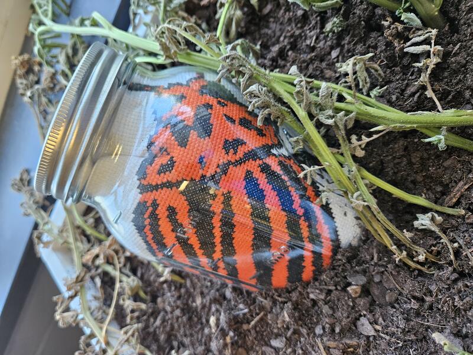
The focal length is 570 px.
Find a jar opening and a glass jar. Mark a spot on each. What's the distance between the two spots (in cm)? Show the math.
Jar opening: pixel (79, 121), depth ≈ 25.0 cm
Glass jar: pixel (188, 173), depth ≈ 25.6 cm
Gap across the image ≈ 5.2 cm
Depth gap = 25.6 − 25.0 = 0.6 cm
Straight-line distance = √(gap across the image² + depth gap²) = √(5.2² + 0.6²) = 5.2 cm
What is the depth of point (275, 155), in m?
0.269
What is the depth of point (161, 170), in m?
0.257
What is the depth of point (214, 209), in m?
0.262
